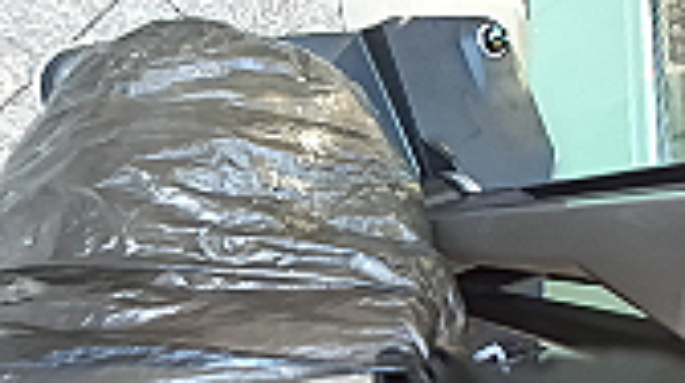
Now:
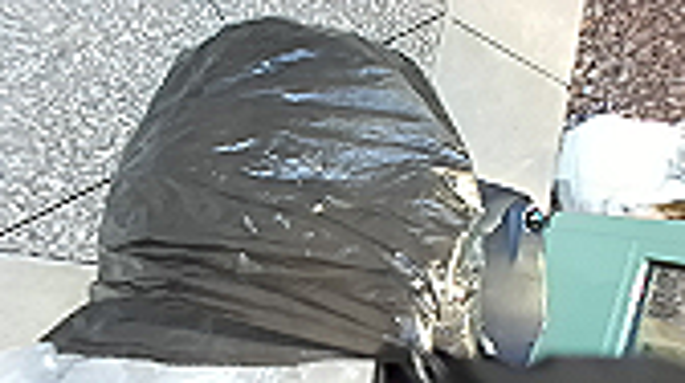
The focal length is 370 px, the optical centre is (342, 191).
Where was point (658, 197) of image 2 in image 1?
out of view
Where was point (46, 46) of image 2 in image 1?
out of view
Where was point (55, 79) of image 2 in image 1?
out of view
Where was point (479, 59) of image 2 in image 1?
out of view
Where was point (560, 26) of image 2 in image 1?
out of view
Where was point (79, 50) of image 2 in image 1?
out of view
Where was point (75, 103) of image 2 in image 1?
out of view
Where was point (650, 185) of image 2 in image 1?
out of view
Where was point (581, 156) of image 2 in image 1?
out of view
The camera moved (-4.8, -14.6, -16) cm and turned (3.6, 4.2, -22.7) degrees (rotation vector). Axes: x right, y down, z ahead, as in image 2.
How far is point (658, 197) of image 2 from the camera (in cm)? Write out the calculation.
In image 1: out of view, so can't triangulate
Depth: about 121.4 cm
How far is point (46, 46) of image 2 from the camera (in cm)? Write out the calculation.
In image 1: out of view, so can't triangulate
Depth: about 65.9 cm
